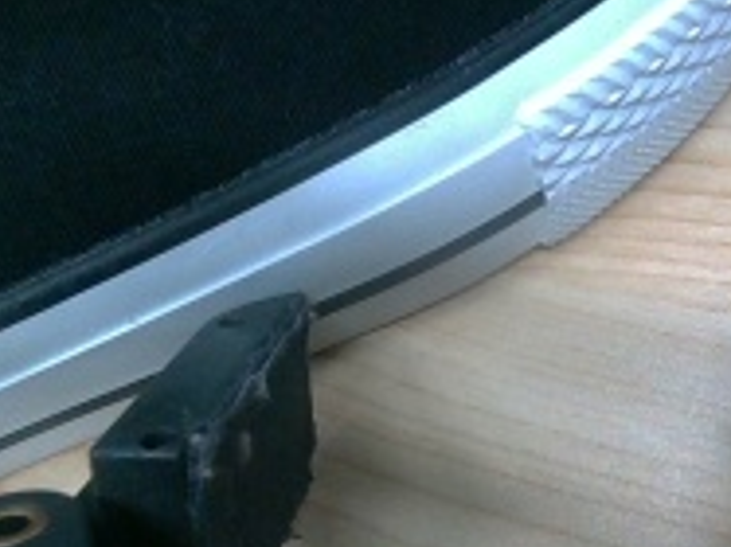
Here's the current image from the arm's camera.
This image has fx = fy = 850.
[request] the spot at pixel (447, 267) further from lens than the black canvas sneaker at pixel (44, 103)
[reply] Yes
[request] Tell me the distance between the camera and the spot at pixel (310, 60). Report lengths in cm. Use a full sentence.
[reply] The camera depth at the spot at pixel (310, 60) is 9.5 cm.
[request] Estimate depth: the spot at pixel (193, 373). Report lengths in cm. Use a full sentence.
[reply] Along the camera's viewing axis, the spot at pixel (193, 373) is 7.9 cm out.
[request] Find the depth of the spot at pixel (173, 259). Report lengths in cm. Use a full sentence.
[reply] The range from the camera to the spot at pixel (173, 259) is 9.8 cm.
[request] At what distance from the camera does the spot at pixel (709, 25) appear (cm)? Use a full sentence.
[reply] The spot at pixel (709, 25) appears at a camera distance of 11.0 cm.
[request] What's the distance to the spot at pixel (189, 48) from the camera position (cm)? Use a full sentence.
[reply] The estimated depth of the spot at pixel (189, 48) from the camera is 9.1 cm.
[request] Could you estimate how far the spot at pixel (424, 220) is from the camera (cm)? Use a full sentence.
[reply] The z-distance from the camera to the spot at pixel (424, 220) is 10.6 cm.
